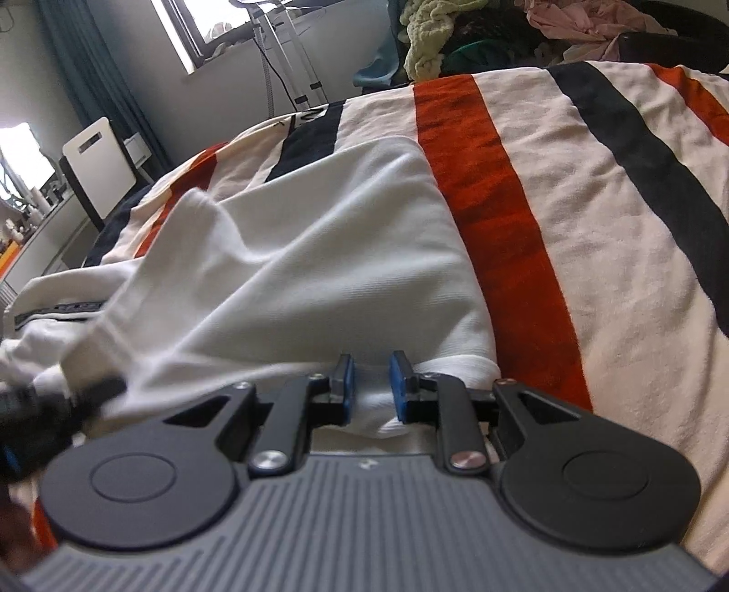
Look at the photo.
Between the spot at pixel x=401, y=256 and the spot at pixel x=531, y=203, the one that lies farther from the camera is the spot at pixel x=531, y=203.
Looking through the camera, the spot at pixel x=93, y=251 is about 461 millimetres away.
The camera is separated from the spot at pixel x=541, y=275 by 193 millimetres.
